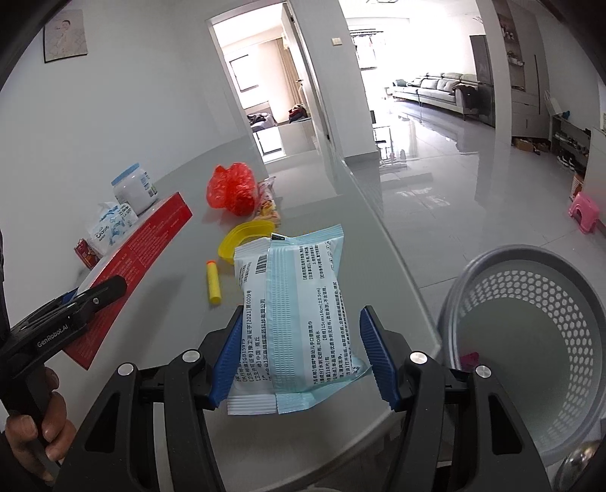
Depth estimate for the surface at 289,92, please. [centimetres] I'd say 466.6cm.
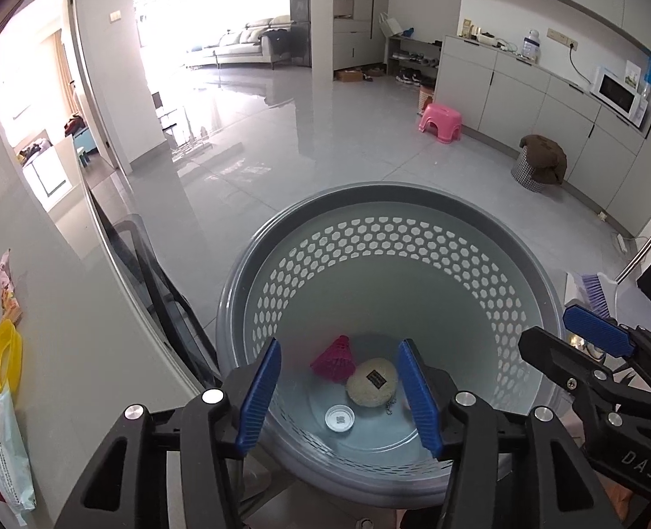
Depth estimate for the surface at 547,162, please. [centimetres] I'd say 127.0cm.
